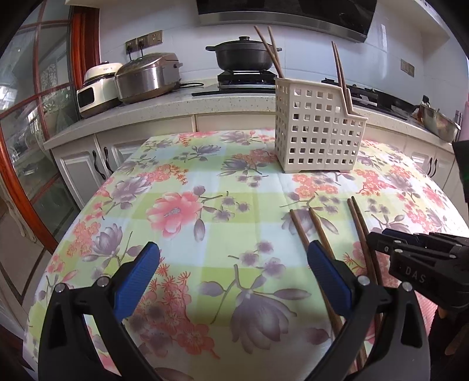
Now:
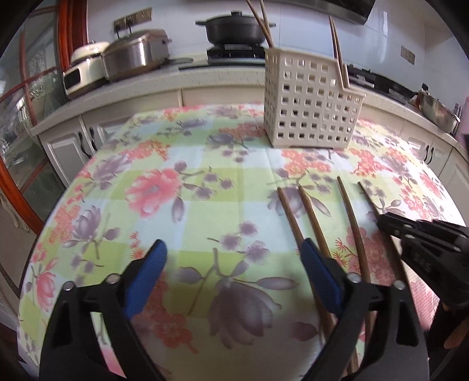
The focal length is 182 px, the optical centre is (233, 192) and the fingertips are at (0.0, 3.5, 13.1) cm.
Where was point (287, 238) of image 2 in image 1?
[300, 254]
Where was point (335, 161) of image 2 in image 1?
[342, 182]
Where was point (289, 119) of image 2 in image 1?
[299, 146]
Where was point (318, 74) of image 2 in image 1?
[324, 103]
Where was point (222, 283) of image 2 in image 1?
[243, 295]
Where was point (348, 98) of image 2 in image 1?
[352, 123]
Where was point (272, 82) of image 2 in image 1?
[282, 110]
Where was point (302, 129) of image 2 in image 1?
[311, 154]
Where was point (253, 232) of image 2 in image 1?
[270, 250]
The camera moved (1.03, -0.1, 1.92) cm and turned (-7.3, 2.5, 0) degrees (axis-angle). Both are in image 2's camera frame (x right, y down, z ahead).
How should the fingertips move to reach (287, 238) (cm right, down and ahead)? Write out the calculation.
In image 1: (300, 254)
Lens distortion: too large to triangulate
Depth ≈ 15.6 cm
Right of the camera ≈ 4.9 cm
Down from the camera ≈ 4.2 cm
Offset = (right, down, depth) - fingertips = (4.9, 4.2, 15.6) - (0.0, 3.5, 13.1) = (4.9, 0.7, 2.5) cm
Between the fingers? no
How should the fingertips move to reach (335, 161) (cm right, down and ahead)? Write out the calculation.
In image 1: (342, 182)
Lens distortion: too large to triangulate
Depth ≈ 24.3 cm
Right of the camera ≈ 15.5 cm
Down from the camera ≈ -4.9 cm
Offset = (right, down, depth) - fingertips = (15.5, -4.9, 24.3) - (0.0, 3.5, 13.1) = (15.5, -8.4, 11.2) cm
Between the fingers? no
